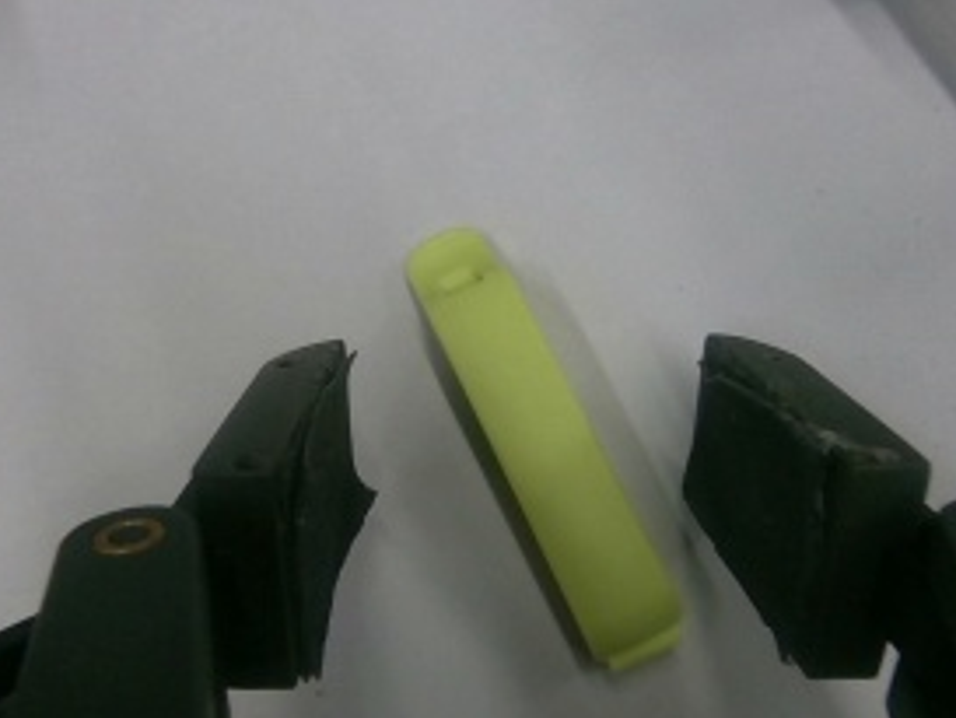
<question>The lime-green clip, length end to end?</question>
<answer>6.7 cm</answer>
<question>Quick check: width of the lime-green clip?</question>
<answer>1.2 cm</answer>
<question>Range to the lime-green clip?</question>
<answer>9.7 cm</answer>
